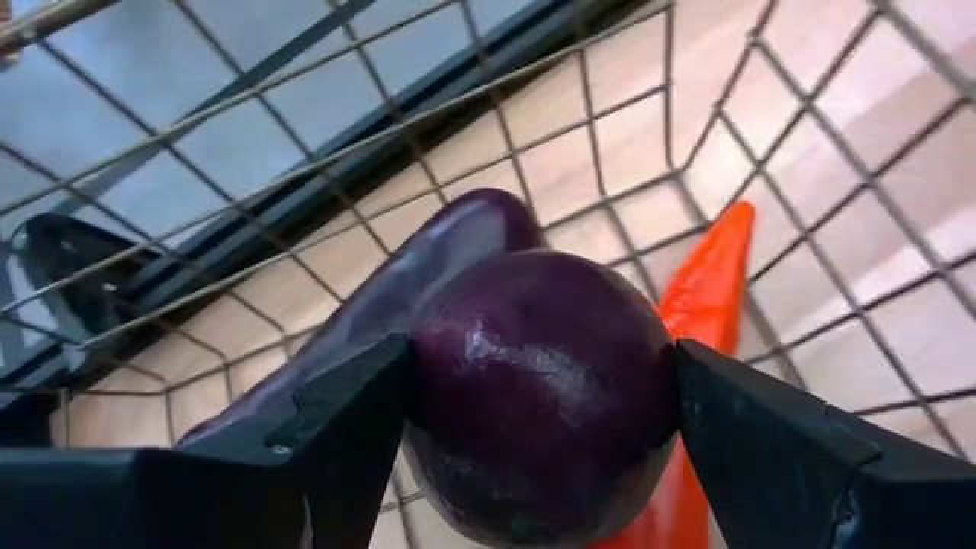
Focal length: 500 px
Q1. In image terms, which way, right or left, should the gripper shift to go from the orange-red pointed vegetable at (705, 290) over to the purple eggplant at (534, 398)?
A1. Left

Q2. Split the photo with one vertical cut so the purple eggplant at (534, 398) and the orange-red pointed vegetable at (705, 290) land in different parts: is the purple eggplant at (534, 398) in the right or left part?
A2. Left

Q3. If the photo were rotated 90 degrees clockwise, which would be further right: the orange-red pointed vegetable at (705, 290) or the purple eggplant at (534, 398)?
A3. The orange-red pointed vegetable

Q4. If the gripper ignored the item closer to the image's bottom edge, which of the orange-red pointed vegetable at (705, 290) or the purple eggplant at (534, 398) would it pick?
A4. The orange-red pointed vegetable

